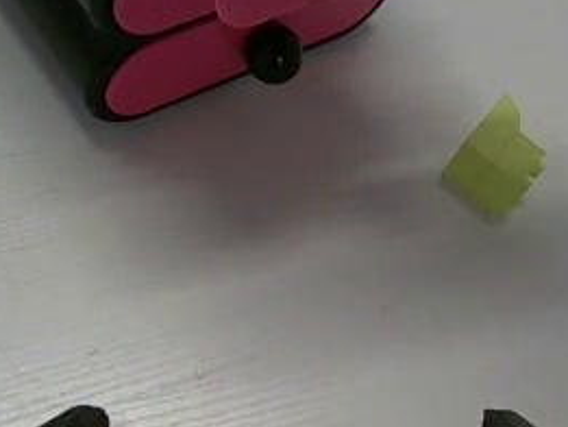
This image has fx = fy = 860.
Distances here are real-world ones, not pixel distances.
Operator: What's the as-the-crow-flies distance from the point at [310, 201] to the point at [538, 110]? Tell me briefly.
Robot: Roughly 0.171 m in a straight line.
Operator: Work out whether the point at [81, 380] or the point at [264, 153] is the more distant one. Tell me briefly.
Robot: It would be the point at [264, 153].
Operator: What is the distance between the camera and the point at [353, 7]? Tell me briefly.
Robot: That's 0.495 m.
